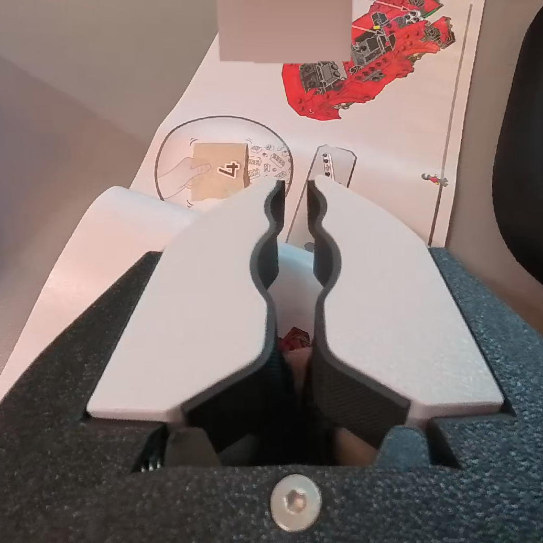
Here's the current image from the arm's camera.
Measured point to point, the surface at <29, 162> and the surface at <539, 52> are 234 mm apart.
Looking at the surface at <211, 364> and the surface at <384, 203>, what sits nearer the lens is the surface at <211, 364>.
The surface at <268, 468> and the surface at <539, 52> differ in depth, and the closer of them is the surface at <268, 468>.
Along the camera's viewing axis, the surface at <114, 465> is 63 mm out.
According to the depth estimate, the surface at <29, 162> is 175 mm from the camera.
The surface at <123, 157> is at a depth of 177 mm.
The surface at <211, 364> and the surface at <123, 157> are 131 mm apart.
